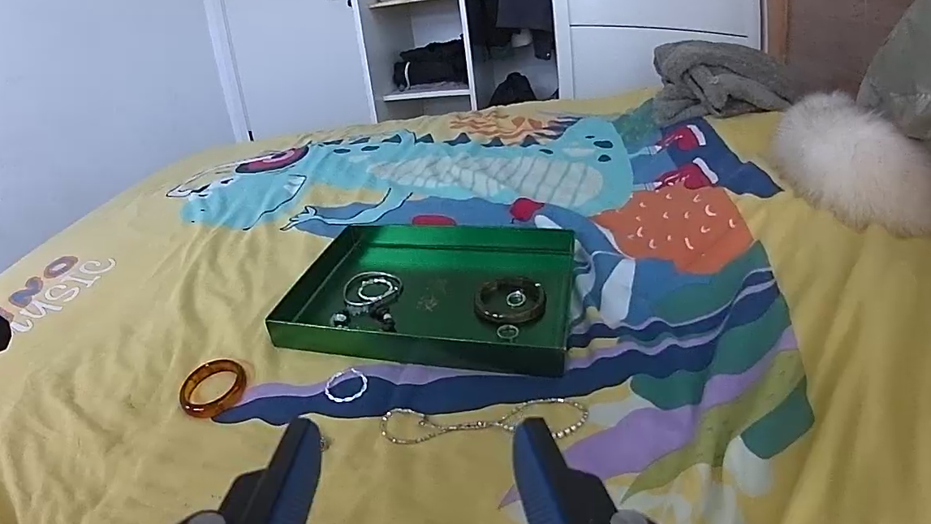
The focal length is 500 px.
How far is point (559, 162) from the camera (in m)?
0.844
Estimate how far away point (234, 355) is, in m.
0.517
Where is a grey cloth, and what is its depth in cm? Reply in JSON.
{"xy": [706, 76], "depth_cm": 74.1}
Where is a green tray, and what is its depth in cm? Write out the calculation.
Position in the image: (440, 264)
Edge pixels: (298, 279), (570, 304)
Span in the image = √((570 − 298)² + (304 − 279)²) = 273 px
Real span ≈ 30.9 cm
Depth = focal length × real span / span in the image = 500 × 30.9 / 273 = 56.6 cm
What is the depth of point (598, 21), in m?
1.393
